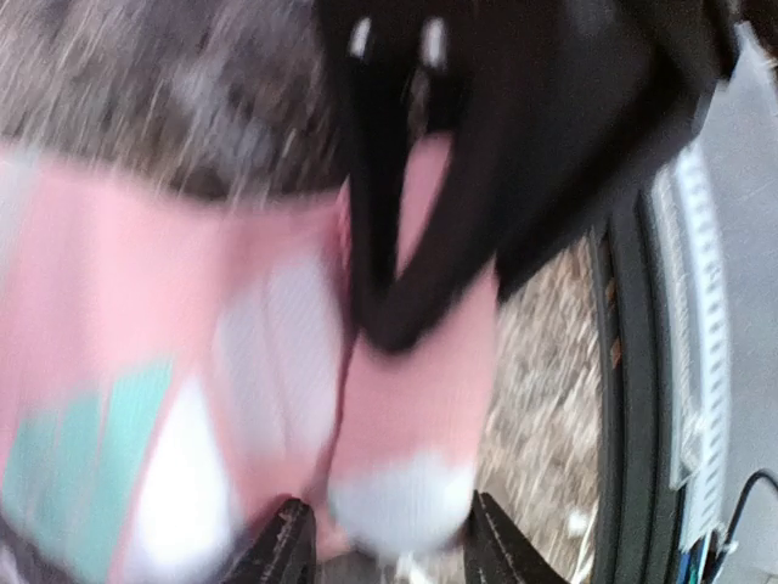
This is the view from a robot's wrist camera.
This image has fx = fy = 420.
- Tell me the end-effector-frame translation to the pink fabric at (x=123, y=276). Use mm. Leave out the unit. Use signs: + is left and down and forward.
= (61, -57, 15)
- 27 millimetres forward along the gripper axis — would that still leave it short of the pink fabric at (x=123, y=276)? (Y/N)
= N
